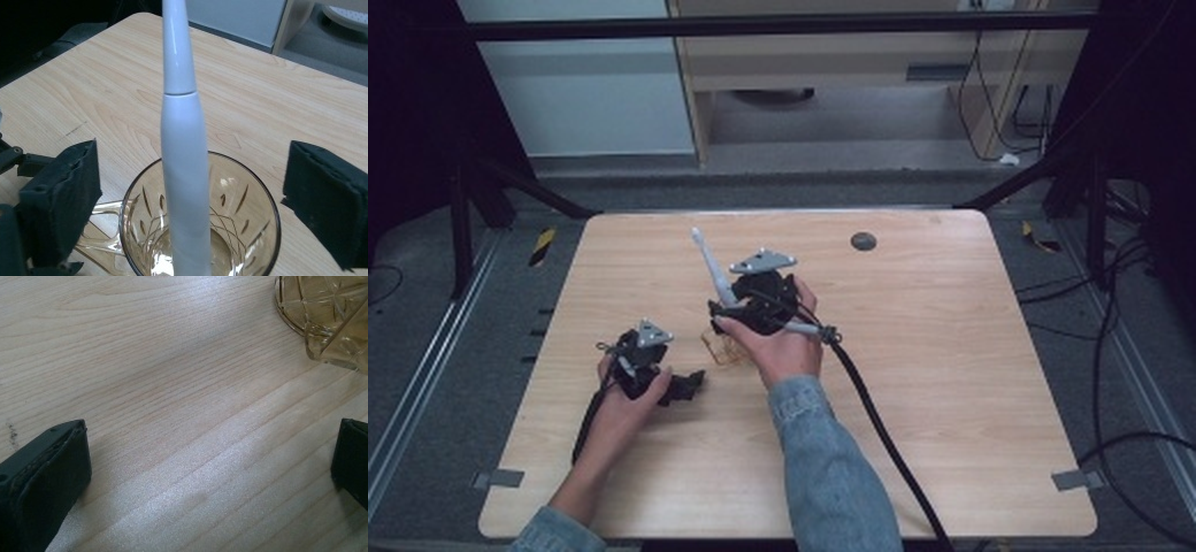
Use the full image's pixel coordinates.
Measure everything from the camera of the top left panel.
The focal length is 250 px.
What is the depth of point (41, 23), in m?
1.374
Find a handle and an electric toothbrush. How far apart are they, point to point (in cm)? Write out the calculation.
Handle: pixel (198, 229), depth ≈ 13.6 cm
Electric toothbrush: pixel (184, 150), depth ≈ 11.7 cm
Difference across the image ≈ 4.5 cm
Depth difference = 13.6 − 11.7 = 1.9 cm
Total distance = √(difference across the image² + depth difference²) = √(4.5² + 1.9²) = 4.9 cm
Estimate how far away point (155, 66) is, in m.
0.363
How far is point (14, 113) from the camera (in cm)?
31.2
